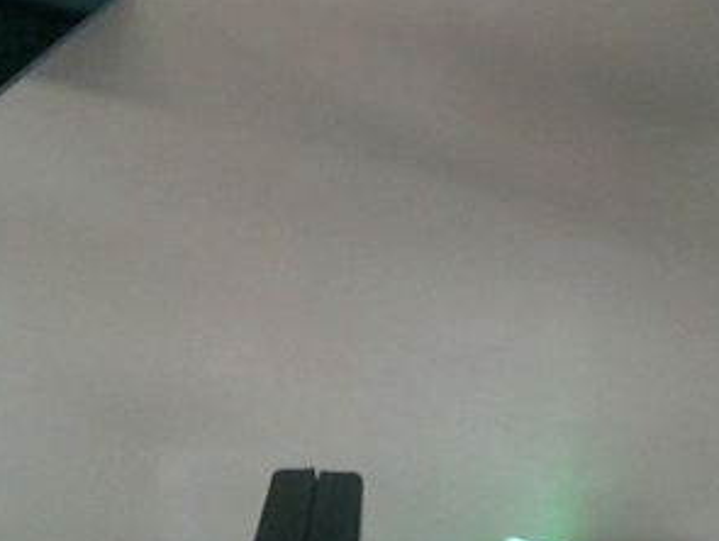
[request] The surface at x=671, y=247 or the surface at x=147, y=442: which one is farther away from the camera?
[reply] The surface at x=147, y=442
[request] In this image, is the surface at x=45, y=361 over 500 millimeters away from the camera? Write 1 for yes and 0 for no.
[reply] 1
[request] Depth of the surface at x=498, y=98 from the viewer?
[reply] 425 millimeters
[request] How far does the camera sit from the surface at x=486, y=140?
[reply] 439 millimeters
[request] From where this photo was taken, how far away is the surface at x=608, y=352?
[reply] 500 millimeters
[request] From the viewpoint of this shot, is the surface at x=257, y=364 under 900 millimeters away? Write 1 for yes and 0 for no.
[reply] 1
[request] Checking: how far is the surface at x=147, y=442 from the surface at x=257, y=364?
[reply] 130 millimeters
